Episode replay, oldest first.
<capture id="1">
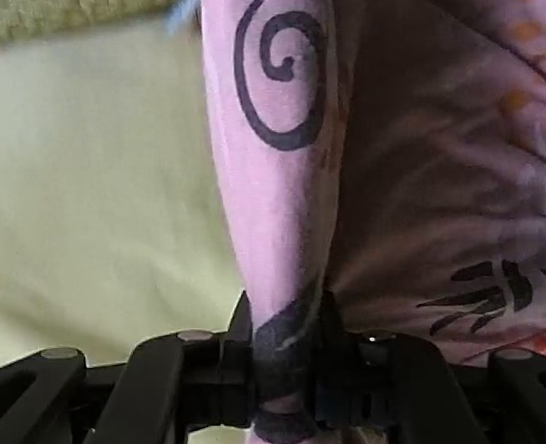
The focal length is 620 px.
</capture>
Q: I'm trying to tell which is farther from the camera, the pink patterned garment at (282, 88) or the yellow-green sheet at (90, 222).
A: yellow-green sheet
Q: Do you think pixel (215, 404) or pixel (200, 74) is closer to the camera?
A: pixel (215, 404)
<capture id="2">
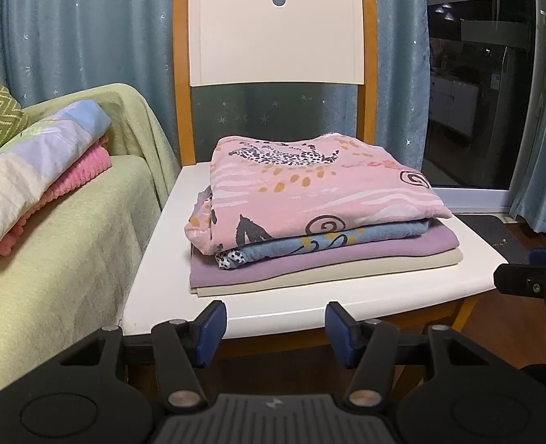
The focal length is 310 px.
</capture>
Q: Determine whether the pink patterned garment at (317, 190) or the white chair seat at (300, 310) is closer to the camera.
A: white chair seat
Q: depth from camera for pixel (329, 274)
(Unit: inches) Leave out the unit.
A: 10.1
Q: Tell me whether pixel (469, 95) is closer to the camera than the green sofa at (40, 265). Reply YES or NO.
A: NO
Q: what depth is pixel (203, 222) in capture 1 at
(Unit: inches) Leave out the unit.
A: 28.6
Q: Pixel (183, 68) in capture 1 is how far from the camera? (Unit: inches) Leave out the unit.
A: 31.2
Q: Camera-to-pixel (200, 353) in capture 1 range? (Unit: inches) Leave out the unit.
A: 4.0
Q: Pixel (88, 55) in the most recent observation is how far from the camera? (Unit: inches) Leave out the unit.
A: 26.6
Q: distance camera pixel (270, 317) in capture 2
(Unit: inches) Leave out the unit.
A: 9.0
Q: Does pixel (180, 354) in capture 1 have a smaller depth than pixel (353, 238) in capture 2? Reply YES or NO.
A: YES
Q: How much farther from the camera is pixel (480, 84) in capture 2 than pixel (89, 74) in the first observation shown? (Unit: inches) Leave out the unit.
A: 15.8
